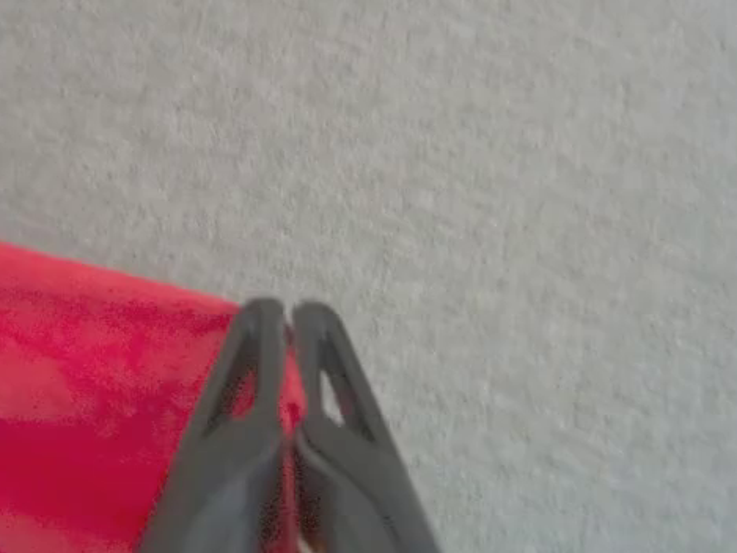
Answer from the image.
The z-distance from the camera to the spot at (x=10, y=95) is 0.165 m.
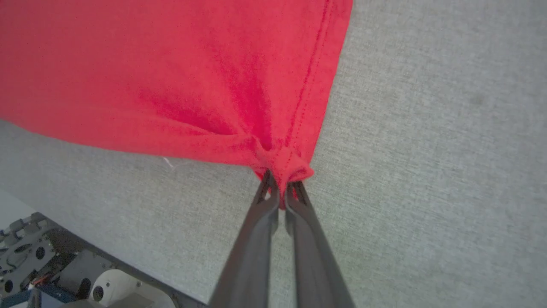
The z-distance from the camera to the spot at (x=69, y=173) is 0.158 m.
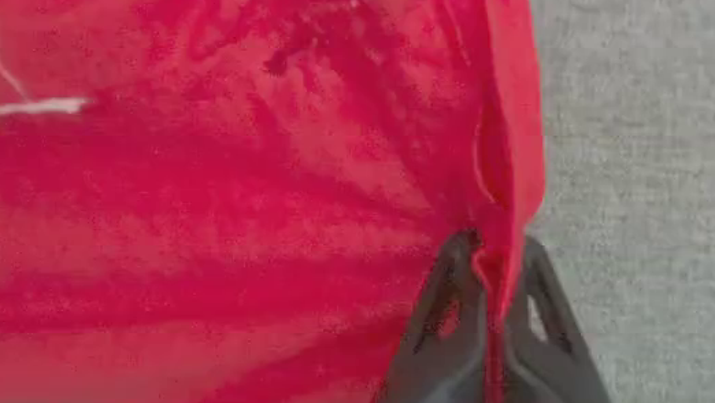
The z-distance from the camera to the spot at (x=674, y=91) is 0.119 m.
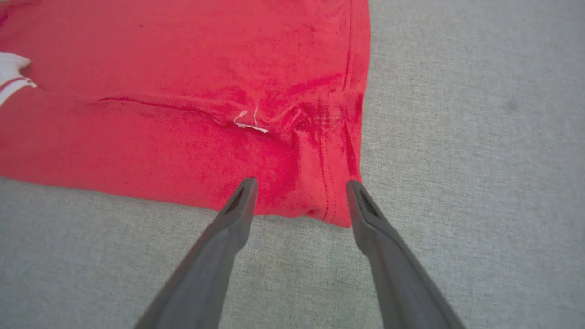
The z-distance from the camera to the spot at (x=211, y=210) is 0.155 m.
